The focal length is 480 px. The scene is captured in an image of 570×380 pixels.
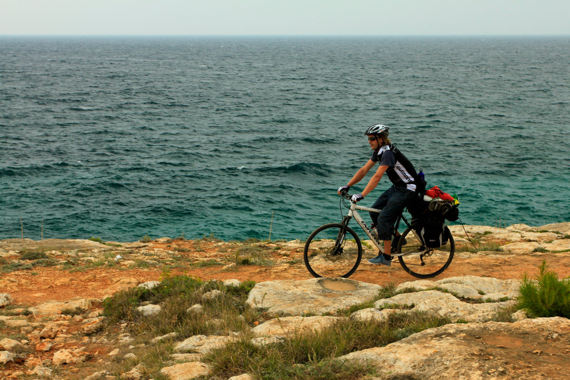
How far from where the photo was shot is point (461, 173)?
89.1ft

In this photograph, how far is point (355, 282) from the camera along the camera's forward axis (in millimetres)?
7383

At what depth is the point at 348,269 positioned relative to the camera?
7.89m

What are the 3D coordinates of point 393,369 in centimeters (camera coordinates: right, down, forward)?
(100, 166, 441)

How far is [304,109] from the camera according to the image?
164ft

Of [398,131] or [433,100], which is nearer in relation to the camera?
[398,131]

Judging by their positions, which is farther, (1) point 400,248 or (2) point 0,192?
(2) point 0,192

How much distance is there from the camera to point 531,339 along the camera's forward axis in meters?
4.76

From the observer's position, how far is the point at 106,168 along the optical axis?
93.5ft

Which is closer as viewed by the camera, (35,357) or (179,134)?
(35,357)

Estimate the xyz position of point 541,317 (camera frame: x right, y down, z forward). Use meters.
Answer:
(2.82, 1.40, 5.25)

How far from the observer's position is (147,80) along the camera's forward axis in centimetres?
7381

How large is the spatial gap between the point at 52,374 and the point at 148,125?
3835cm

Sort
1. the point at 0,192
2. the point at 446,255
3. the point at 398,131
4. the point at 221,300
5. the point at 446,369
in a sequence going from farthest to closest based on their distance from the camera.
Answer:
the point at 398,131
the point at 0,192
the point at 446,255
the point at 221,300
the point at 446,369

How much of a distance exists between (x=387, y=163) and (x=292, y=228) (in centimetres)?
1370

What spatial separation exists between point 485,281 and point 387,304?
6.30ft

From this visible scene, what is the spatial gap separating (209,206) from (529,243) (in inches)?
618

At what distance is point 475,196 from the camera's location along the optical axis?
23578 millimetres

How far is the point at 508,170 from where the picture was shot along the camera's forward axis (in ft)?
90.7

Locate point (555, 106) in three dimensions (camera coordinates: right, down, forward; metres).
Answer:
(27.20, -8.39, 48.00)

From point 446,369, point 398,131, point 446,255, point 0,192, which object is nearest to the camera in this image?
point 446,369

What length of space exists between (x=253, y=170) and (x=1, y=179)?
1389 centimetres

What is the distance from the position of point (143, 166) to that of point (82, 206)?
262 inches
